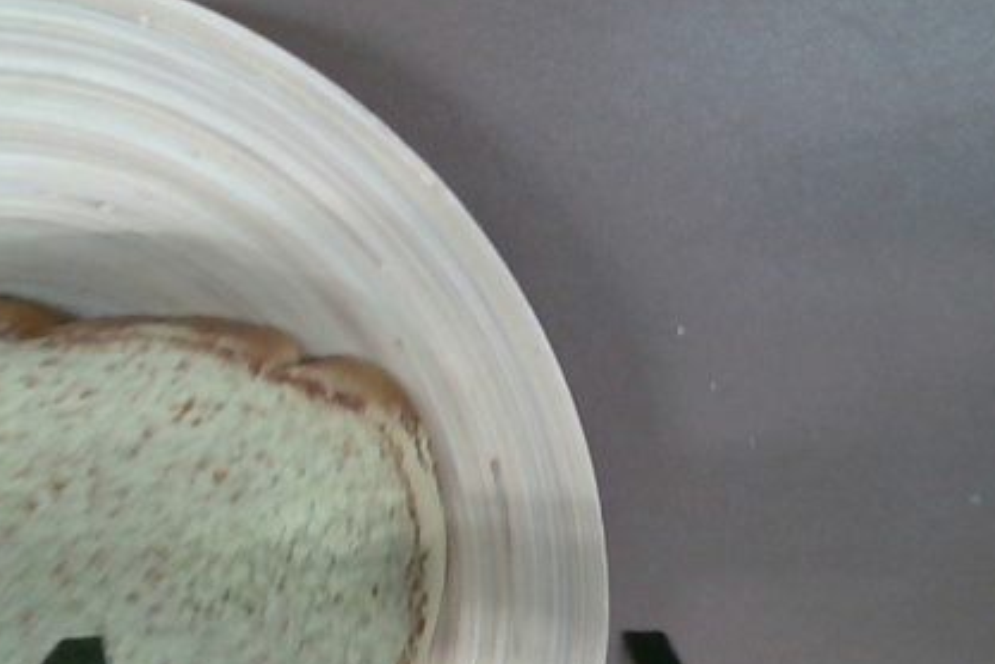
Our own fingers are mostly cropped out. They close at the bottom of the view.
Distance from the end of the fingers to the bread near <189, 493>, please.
6.6 centimeters
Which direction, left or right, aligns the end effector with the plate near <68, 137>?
Left
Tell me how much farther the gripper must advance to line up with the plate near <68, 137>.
5.0 centimeters
